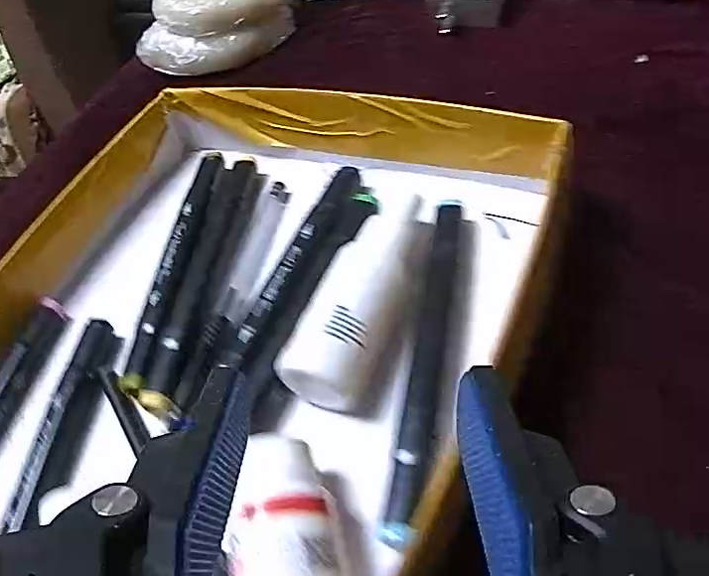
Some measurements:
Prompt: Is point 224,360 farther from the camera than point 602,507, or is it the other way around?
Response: Point 224,360

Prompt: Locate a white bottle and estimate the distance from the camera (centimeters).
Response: 292,543, 15.9cm

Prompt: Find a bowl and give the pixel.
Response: This image doesn't seem to have a bowl in it.

